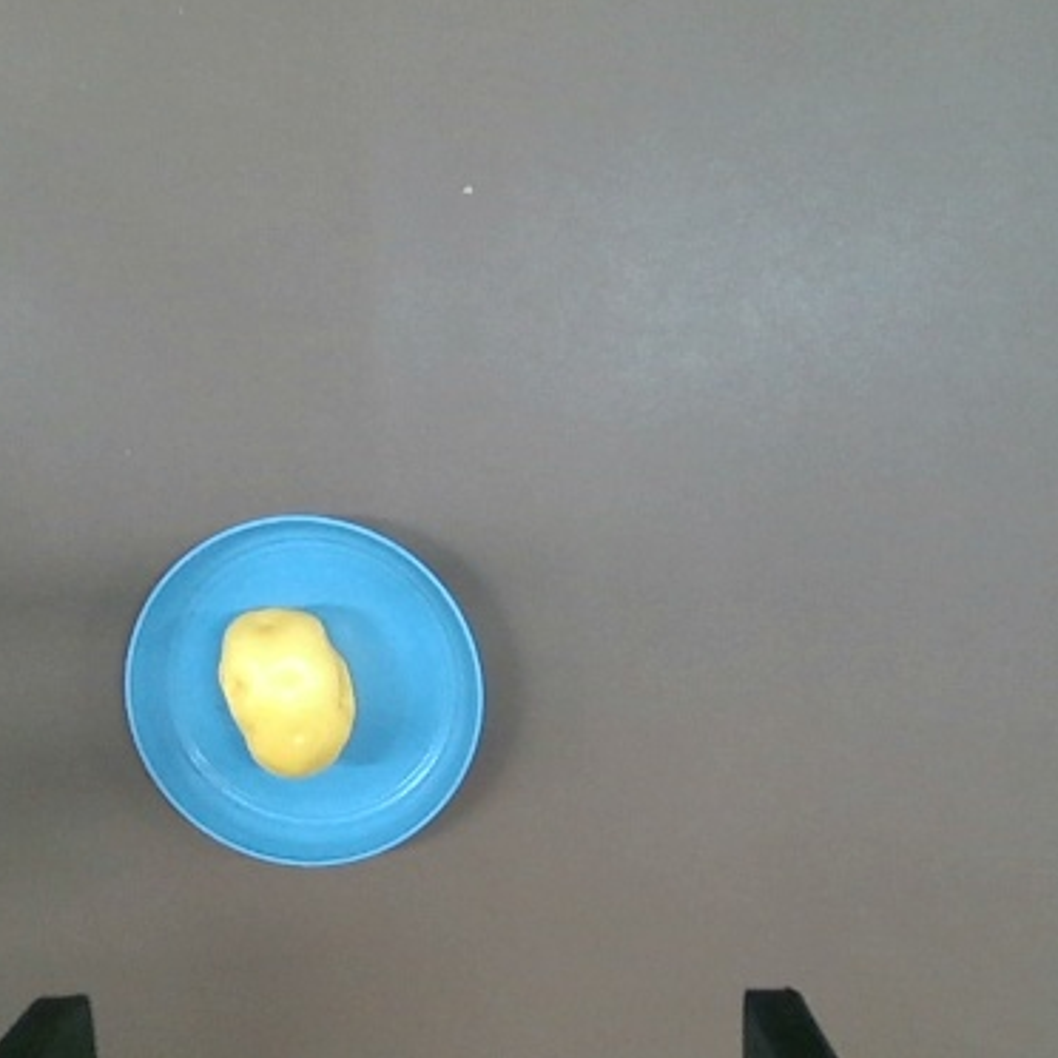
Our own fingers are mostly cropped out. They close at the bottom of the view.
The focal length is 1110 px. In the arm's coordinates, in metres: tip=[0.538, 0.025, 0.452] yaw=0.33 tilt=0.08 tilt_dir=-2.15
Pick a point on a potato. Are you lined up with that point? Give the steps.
Potato: at (288, 692)
Where the gripper would land: (516, 584)
Gap right in the image ≈ -0.114 m
Gap up in the image ≈ -0.046 m
Image right, in the arm's axes = (cos(yaw), sin(yaw)) = (cos(0.33), sin(0.33)) = (0.946, 0.324)
Image up, in the arm's axes = (-sin(yaw), cos(yaw)) = (-0.324, 0.946)
Move = gap right × image right + gap up × image up = -0.114 × (0.946, 0.324) + (-0.046) × (-0.324, 0.946) = (-0.093, -0.080) m
Goal = tip + move = (0.538, 0.025) + (-0.093, -0.080) = (0.445, -0.055) m
Length of the move = √((-0.093)² + (-0.080)²) = 0.123 m
Lined up (within 0.02 m)? 0.123 ≥ 0.02, so no
